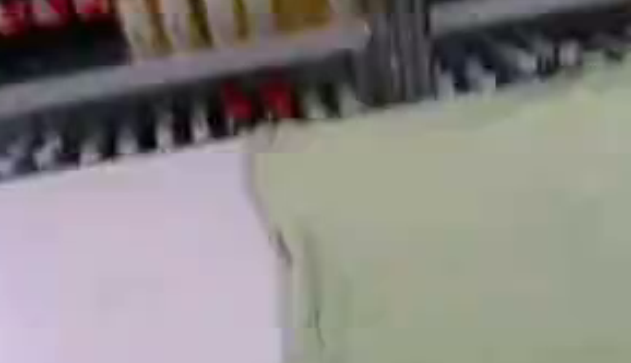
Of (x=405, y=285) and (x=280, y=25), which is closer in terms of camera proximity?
(x=405, y=285)

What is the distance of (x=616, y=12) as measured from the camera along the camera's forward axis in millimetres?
1637

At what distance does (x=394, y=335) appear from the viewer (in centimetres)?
34.9

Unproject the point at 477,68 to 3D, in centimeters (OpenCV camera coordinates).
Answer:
(32.7, -22.5, 149.7)

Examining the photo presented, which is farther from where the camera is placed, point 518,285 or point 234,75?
point 234,75

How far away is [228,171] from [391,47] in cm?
77.4

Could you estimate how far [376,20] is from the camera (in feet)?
4.266

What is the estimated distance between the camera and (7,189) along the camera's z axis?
61.9 centimetres

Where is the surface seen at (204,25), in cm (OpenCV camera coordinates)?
(-20.1, -27.7, 132.4)

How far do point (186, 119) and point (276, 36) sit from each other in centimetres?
26.5

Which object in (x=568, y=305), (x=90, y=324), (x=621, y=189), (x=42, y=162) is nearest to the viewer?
(x=568, y=305)

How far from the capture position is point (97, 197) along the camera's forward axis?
569 millimetres

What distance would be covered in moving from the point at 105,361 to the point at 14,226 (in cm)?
22.6

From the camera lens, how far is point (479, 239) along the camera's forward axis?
0.425 metres

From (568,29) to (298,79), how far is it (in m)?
0.606

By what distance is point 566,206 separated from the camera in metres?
0.447

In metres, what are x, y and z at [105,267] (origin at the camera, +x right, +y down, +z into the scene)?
(-0.134, 0.056, 0.456)

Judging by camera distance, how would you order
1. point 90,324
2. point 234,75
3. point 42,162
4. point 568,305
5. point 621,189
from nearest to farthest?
point 568,305 → point 90,324 → point 621,189 → point 42,162 → point 234,75

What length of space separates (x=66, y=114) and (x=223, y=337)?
128.0 centimetres

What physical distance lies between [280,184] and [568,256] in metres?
0.221

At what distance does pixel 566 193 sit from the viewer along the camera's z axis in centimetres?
46.3

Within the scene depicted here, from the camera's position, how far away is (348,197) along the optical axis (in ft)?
1.642

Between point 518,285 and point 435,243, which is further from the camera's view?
point 435,243
